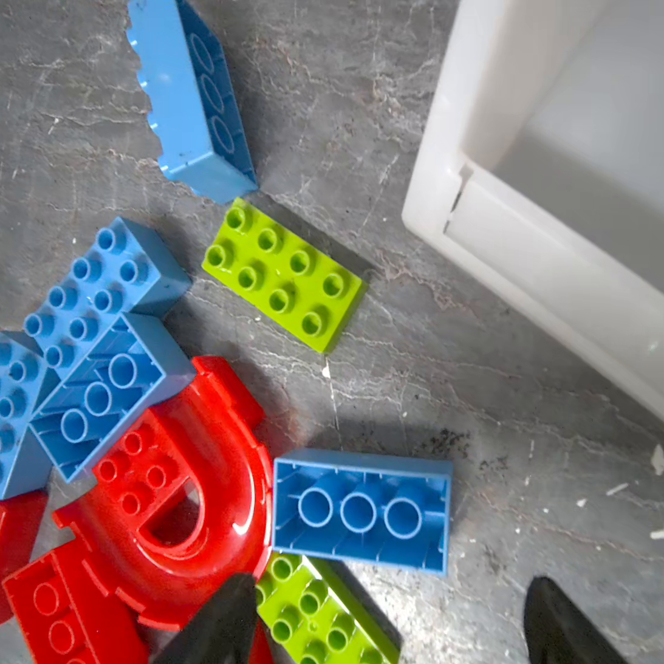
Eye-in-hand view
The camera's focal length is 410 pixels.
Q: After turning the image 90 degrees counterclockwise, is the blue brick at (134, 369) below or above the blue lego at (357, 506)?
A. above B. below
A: B.
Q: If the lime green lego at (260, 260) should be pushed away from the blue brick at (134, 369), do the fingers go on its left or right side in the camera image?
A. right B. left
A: B.
